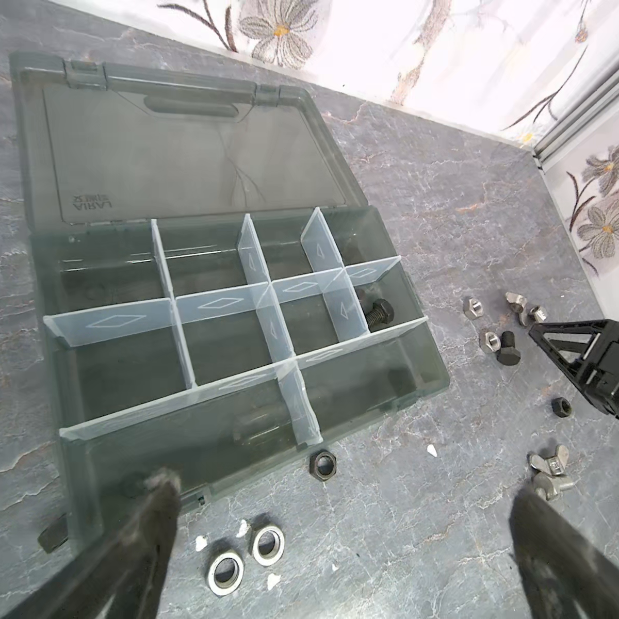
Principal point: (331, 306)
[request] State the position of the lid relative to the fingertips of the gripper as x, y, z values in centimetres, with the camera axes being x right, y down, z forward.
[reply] -20.1, -20.0, 24.5
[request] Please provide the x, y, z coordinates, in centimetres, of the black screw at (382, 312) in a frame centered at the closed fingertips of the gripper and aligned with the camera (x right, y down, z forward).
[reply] 4.1, -4.4, 26.9
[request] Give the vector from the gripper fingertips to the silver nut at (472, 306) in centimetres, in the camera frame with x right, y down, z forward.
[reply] 16.7, -5.0, 35.4
